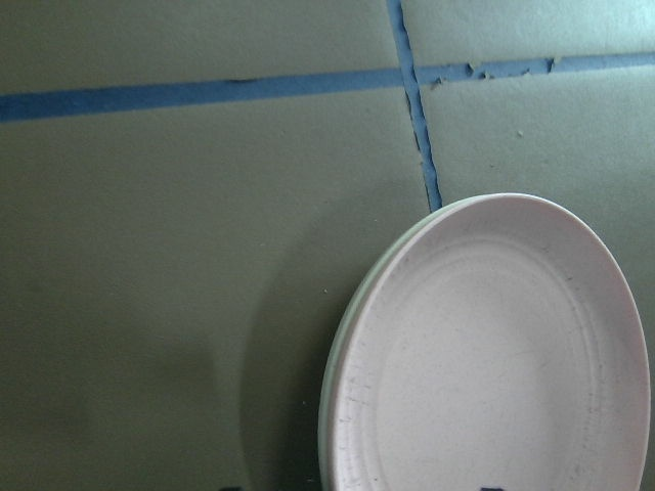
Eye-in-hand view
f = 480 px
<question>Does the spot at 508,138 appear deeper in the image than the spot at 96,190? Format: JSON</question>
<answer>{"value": true}</answer>
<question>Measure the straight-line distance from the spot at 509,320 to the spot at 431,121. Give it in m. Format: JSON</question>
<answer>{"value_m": 0.123}</answer>
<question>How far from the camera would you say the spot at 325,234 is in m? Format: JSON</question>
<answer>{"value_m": 0.237}</answer>
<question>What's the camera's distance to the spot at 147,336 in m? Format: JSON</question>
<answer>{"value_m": 0.196}</answer>
